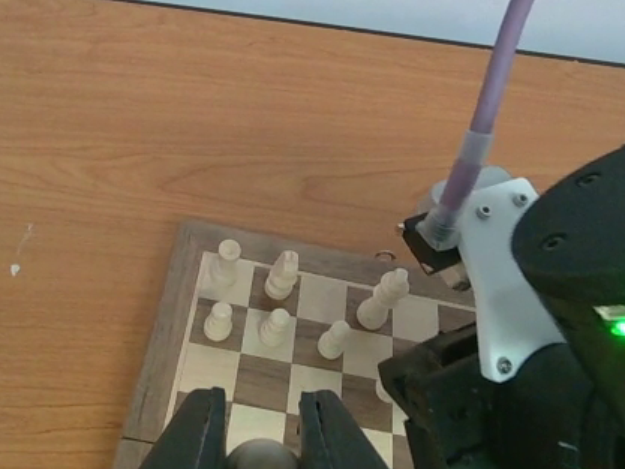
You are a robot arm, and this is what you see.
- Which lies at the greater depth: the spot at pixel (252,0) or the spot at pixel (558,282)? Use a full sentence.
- Between the spot at pixel (252,0) and the spot at pixel (558,282), the one lying at greater depth is the spot at pixel (252,0).
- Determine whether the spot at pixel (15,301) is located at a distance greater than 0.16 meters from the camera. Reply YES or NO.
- YES.
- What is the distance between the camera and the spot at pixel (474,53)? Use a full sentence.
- The distance from the camera to the spot at pixel (474,53) comes out to 0.598 meters.
